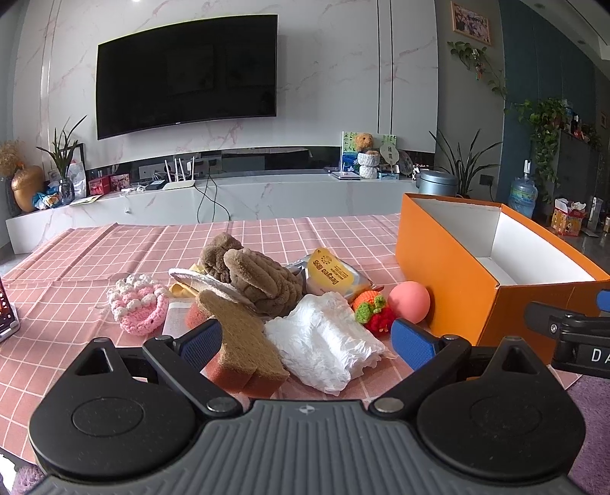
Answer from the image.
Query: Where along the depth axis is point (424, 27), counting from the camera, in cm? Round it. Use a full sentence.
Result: The distance from the camera to point (424, 27) is 145 cm.
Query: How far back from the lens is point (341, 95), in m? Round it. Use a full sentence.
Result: From the lens, point (341, 95) is about 1.64 m away.
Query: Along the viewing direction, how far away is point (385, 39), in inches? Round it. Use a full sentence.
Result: From where the picture was taken, point (385, 39) is about 59 in away.
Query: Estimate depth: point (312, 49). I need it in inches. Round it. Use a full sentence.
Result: The z-distance from the camera to point (312, 49) is 58 in.
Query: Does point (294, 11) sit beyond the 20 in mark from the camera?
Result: Yes
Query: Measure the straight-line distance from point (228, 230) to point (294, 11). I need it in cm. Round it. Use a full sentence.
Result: A straight line from point (228, 230) to point (294, 11) would be 169 cm long.
